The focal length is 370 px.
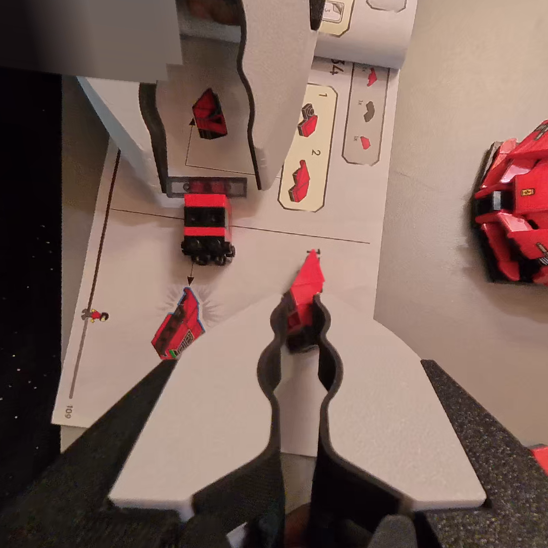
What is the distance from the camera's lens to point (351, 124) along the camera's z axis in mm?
180

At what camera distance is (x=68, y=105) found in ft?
0.63

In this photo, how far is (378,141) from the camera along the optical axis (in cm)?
17.8

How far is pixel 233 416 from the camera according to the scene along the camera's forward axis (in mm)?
77

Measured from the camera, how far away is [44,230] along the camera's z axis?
0.591 ft

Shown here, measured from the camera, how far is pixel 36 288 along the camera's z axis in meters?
0.18

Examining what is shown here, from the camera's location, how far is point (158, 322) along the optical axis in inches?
6.42

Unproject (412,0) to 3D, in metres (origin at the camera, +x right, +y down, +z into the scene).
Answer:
(0.062, -0.117, 0.176)

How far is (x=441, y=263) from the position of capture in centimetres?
16.2

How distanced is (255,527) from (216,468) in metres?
0.09

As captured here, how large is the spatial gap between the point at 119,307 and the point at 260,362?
9.6cm

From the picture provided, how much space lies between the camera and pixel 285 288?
0.536 feet

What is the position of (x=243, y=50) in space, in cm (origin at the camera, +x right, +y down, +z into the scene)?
(-0.8, -7.0, 13.4)

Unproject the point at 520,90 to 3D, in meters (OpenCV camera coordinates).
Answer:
(0.117, -0.084, 0.180)

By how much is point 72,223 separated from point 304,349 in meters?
0.12
